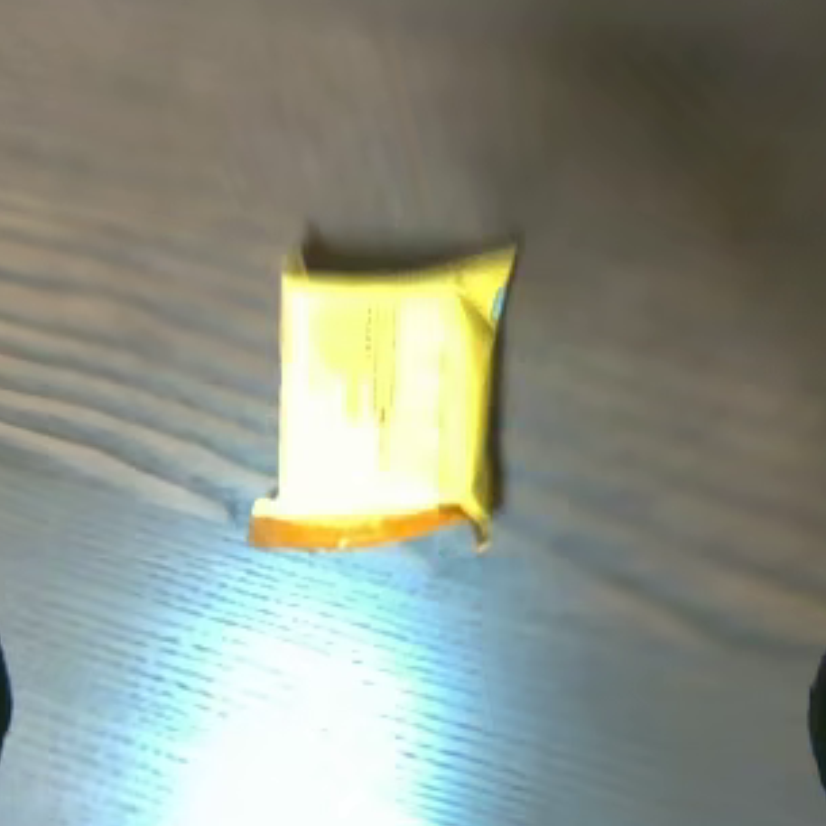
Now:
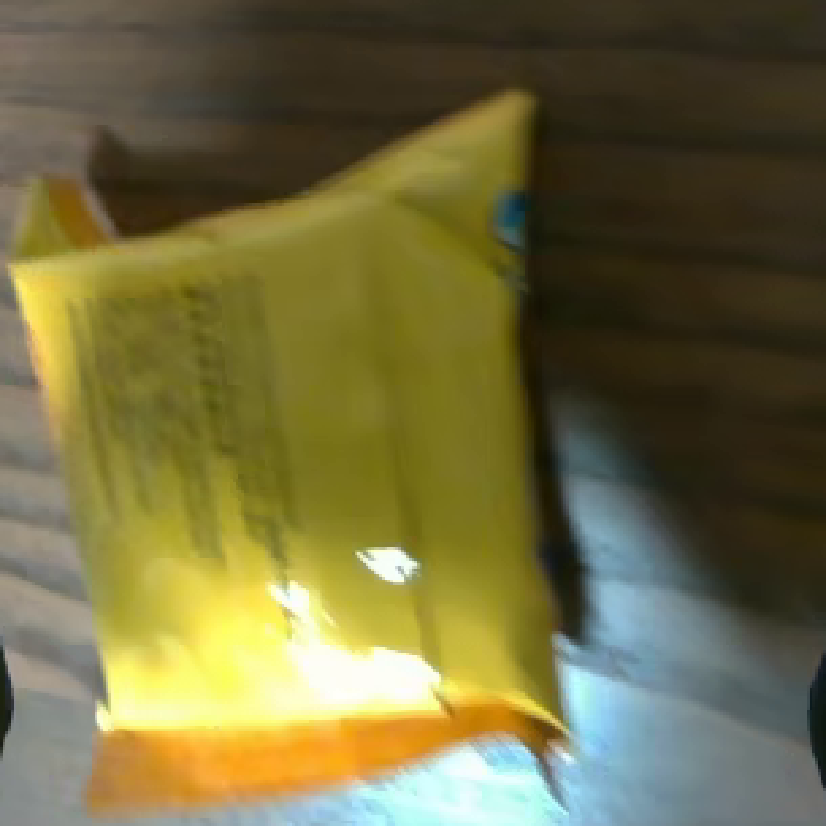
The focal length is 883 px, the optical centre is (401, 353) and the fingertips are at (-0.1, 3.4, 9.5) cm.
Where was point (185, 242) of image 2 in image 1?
[370, 286]
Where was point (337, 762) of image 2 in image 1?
[376, 535]
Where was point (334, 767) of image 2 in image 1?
[375, 537]
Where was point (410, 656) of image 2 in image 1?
[429, 484]
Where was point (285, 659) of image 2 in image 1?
[376, 478]
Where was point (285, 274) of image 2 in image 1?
[409, 308]
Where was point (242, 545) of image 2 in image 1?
[368, 420]
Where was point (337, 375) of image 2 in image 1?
[425, 354]
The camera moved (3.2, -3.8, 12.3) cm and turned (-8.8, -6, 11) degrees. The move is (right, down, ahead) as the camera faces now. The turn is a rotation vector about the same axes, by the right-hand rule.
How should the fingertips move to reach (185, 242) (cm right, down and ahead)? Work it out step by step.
In image 1: (370, 286)
Lens distortion: small
With the camera's turn undone = (370, 286) rotated by (8.8, 6, -11) degrees = (437, 146)
Parallax in x = 437 − 185 = 252 px
Pixels from centre = 437 − 401 = 36 px
Depth = (focal length × move right − pixels from centre × move ahead) / parallax = (883 × 3.2 − 36 × 12.3) / 252 = (2825.6 − 442.8) / 252 = 2382.8 / 252 = 9.5 cm
Right of the camera = (x − centre x) × depth / focal length = (185 − 401) × 9.5 / 883 = -2.3 cm
Down from the camera = (y − centre y) × depth / focal length = (242 − 353) × 9.5 / 883 = -1.2 cm
From the fingertips = (right, down, depth) − fingertips = (-2.3, -1.2, 9.5) − (-0.1, 3.4, 9.5) = (-2.2, -4.6, 0.0) cm
Between the fingers? no
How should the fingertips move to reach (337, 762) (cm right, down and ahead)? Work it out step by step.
In image 1: (376, 535)
Lens distortion: small
With the camera's turn undone = (376, 535) rotated by (8.8, 6, -11) degrees = (490, 391)
Parallax in y = 391 − 762 = -371 px
Pixels from centre = 391 − 353 = 38 px
Depth = (focal length × move down − pixels from centre × move ahead) / parallax = (883 × (-3.8) − 38 × 12.3) / (-371) = (-3355.4 − 467.4) / (-371) = -3822.8 / (-371) = 10.3 cm
Right of the camera = (x − centre x) × depth / focal length = (337 − 401) × 10.3 / 883 = -0.7 cm
Down from the camera = (y − centre y) × depth / focal length = (762 − 353) × 10.3 / 883 = 4.8 cm
From the fingertips = (right, down, depth) − fingertips = (-0.7, 4.8, 10.3) − (-0.1, 3.4, 9.5) = (-0.6, 1.4, 0.8) cm
Between the fingers? maybe
